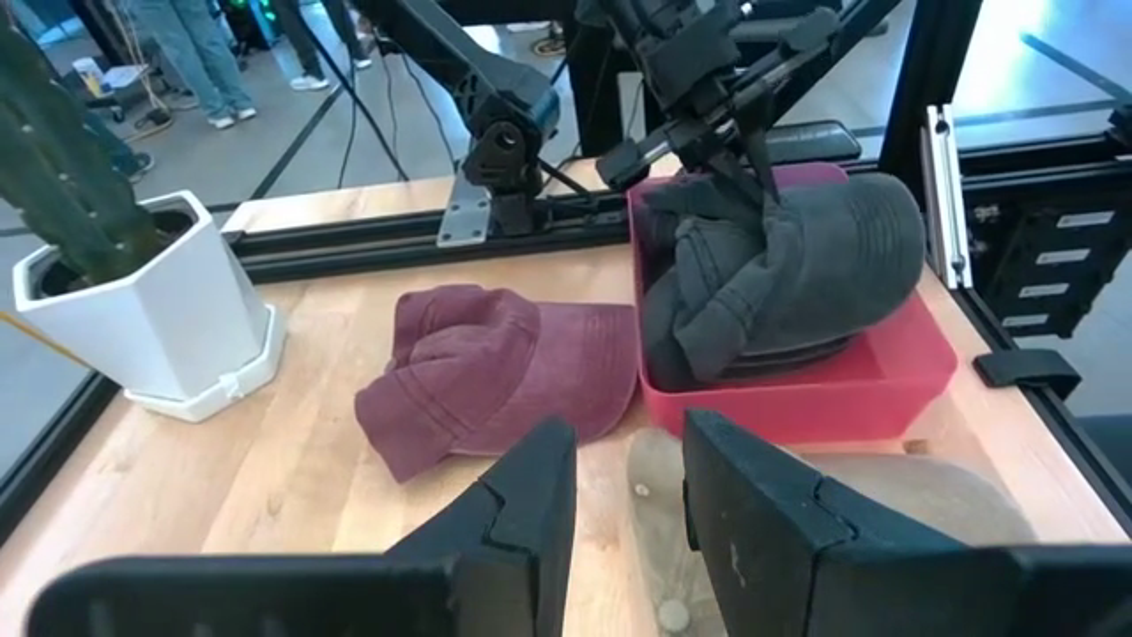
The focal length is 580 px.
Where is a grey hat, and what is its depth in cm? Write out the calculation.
Location: (787, 275)
Endpoints: (653, 285), (919, 276)
Apparent span = √((919 - 653)² + (285 - 276)²) = 266 px
Physical span ≈ 17.1 cm
Depth = focal length · physical span / apparent span = 580 · 17.1 / 266 = 37.3 cm
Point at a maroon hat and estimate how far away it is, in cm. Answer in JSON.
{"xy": [504, 361], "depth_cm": 41.1}
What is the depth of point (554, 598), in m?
0.075
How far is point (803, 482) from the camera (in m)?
0.074
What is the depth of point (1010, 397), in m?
0.388
